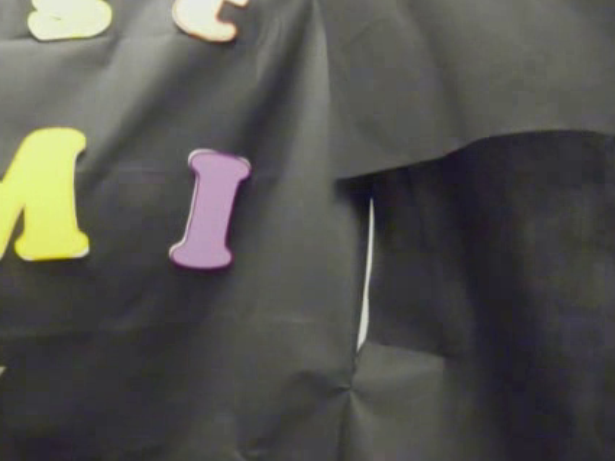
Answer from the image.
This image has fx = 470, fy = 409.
> Find the real distance, not the image one, between the surface at (346, 309) and the surface at (18, 201). Use millimetres.
It's about 733 millimetres.
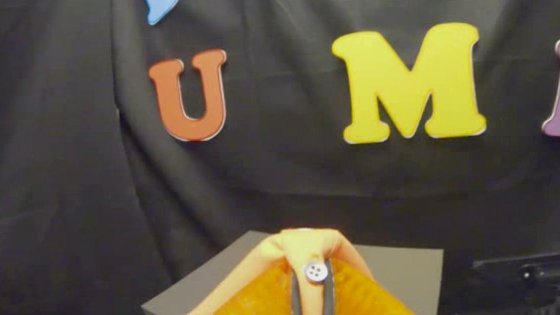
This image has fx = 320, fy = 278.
> Find the real distance, not the image one, between the surface at (392, 314) and the orange garment near (267, 314). Use millimetres.
It's about 43 millimetres.
